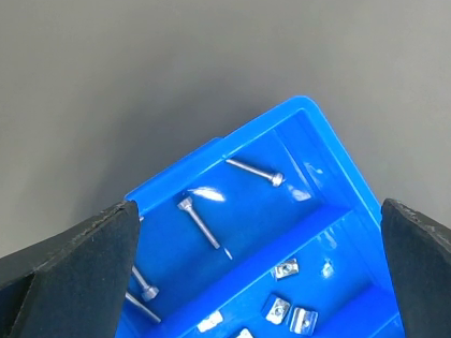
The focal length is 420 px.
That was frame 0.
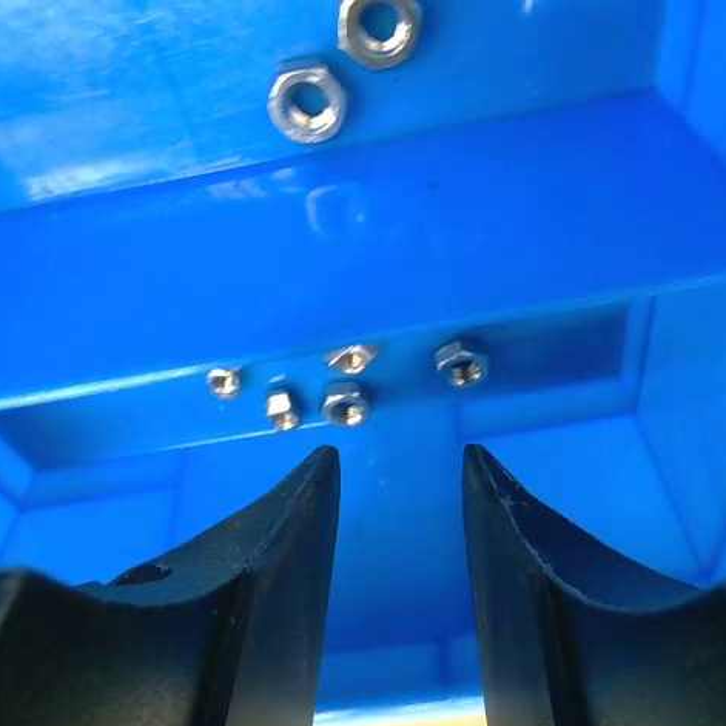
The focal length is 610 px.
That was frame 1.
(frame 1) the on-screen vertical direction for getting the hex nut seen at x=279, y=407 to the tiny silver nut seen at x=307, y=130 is up
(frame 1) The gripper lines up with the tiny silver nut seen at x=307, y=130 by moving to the left.
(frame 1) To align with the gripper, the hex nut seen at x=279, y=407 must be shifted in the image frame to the right.
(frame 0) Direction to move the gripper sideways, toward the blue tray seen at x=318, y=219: right.
